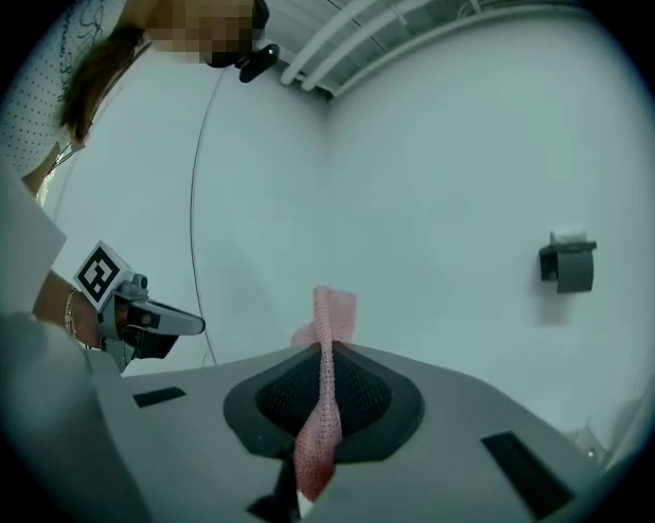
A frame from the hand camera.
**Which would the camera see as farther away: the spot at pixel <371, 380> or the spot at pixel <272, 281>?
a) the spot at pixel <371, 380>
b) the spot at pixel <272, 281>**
b

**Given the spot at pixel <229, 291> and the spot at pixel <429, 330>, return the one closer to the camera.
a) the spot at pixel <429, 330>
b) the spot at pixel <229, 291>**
a

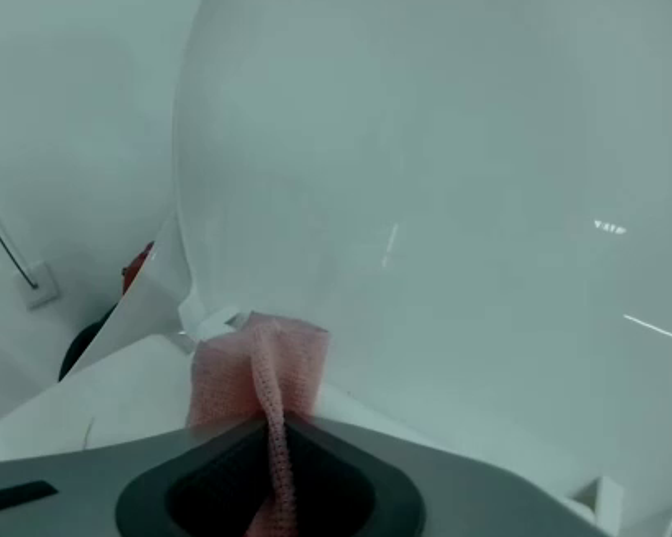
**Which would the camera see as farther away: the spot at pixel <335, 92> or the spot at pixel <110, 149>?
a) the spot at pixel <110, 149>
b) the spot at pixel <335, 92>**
a

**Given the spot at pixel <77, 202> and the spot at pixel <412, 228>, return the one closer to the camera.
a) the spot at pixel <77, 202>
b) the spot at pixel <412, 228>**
b

